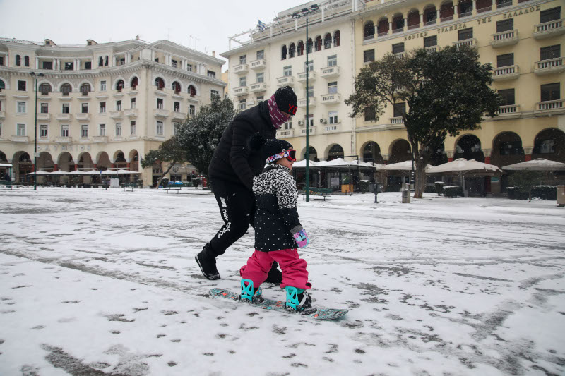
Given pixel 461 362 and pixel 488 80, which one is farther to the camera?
pixel 488 80

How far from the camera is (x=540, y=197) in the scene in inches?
704

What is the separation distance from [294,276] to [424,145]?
56.9 ft

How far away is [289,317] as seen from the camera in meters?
2.27

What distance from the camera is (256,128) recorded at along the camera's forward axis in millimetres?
2785

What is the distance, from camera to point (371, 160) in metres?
30.1

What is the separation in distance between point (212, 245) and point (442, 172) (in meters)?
20.7

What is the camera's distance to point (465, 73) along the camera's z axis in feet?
53.3

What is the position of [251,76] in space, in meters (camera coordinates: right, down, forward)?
(-3.50, -12.71, 36.84)

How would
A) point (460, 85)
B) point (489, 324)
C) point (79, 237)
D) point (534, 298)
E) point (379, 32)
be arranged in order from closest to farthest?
point (489, 324)
point (534, 298)
point (79, 237)
point (460, 85)
point (379, 32)

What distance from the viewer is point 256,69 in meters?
36.0

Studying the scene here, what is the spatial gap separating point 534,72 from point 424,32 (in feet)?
28.7

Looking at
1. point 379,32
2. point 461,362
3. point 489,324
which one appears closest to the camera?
point 461,362

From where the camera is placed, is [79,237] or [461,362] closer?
[461,362]

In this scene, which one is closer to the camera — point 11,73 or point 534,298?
point 534,298

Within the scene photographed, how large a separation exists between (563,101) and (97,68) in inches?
1926

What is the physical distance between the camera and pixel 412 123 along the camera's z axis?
17031 mm

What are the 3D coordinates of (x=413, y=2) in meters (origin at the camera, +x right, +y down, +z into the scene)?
(10.96, -15.54, 27.06)

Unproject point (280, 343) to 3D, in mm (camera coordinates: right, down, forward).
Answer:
(-10, 896, 1864)

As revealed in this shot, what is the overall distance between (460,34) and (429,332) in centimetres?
3017

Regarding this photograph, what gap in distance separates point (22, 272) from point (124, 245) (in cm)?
149

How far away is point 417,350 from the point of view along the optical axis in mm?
1811

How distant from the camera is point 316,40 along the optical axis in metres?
32.8
